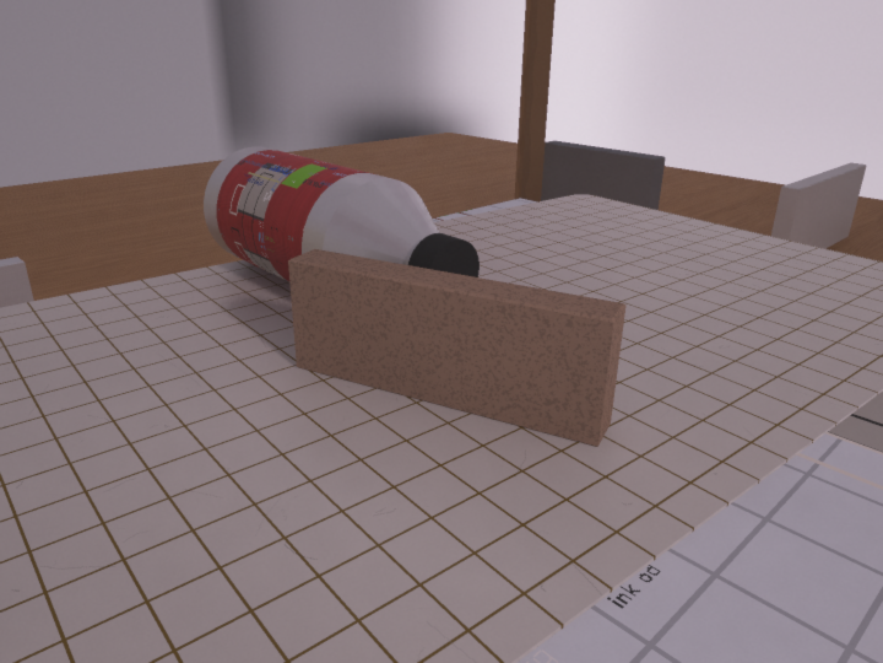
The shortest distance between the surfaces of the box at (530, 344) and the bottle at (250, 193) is 0.019m.
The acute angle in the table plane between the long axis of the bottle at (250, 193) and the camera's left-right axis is 47 degrees.
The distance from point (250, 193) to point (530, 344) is 0.184m.
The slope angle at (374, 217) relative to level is 45 degrees.
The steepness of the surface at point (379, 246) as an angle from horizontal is 66 degrees.
